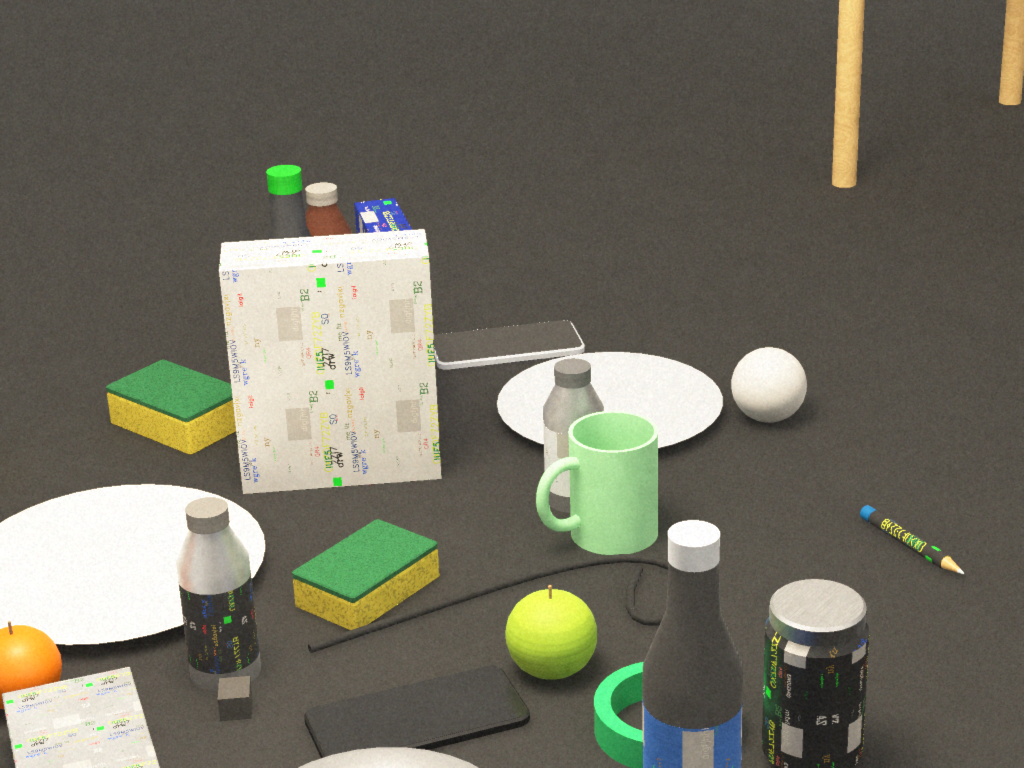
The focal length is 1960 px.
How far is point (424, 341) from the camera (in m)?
1.62
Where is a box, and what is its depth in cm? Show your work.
Position in the image: (331, 360)
Edge pixels: (321, 236), (340, 486)
Apparent span = √((340 - 321)² + (486 - 236)²) = 251 px
Real span ≈ 21.5 cm
Distance from the camera = focal length × real span / apparent span = 1960 × 21.5 / 251 = 167.9 cm
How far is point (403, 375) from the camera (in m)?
1.63
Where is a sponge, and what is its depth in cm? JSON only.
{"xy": [173, 406], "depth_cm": 173.6}
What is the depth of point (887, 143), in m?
2.41
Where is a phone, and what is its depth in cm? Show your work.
Position in the image: (420, 714)
Edge pixels: (314, 741), (517, 693)
Apparent span = √((517 - 314)² + (741 - 693)²) = 209 px
Real span ≈ 14.6 cm
Distance from the camera = focal length × real span / apparent span = 1960 × 14.6 / 209 = 136.9 cm
